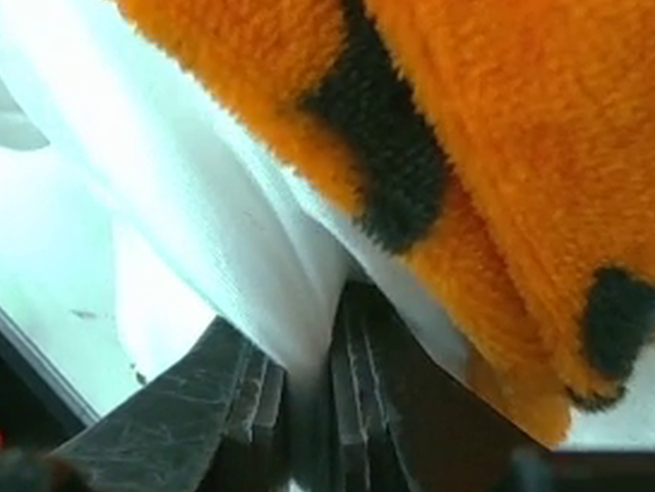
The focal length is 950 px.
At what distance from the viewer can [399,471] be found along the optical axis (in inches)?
2.94

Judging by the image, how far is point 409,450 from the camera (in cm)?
8.1

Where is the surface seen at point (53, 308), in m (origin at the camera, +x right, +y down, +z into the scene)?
(-0.135, 0.030, 0.468)

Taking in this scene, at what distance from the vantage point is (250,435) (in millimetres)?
85

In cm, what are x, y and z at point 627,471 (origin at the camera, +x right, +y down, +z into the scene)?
(1.1, 0.8, 3.4)

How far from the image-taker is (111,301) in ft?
1.430

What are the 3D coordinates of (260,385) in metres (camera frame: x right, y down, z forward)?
(-0.007, 0.014, 0.099)

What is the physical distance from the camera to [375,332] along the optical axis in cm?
11.5

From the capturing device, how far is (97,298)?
443mm

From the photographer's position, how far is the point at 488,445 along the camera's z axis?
0.083m

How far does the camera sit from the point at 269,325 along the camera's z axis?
0.116 meters

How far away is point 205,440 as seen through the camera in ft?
0.273

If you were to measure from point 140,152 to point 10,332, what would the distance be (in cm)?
41.3
